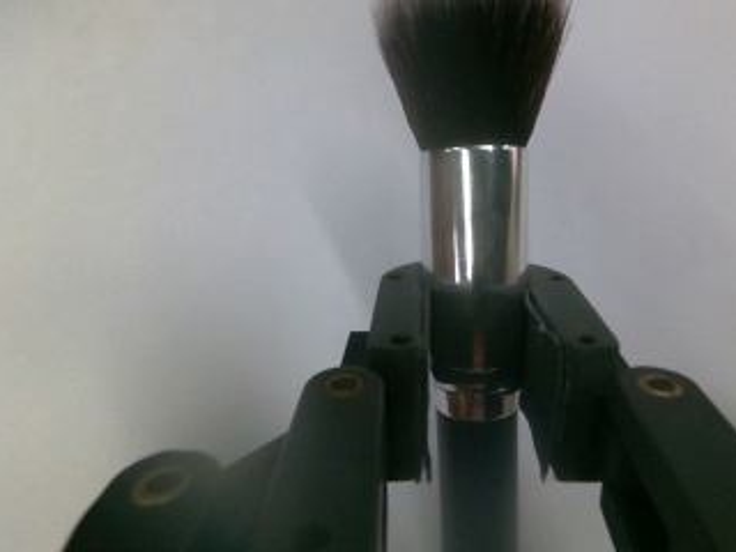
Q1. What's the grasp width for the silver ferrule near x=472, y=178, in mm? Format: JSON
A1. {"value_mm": 18}

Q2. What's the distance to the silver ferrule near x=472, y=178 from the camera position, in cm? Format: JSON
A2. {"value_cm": 8.6}

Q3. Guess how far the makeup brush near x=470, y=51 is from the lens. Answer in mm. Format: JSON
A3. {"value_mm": 78}

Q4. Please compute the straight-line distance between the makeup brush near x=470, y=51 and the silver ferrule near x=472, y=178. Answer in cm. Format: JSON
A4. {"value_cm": 2.0}

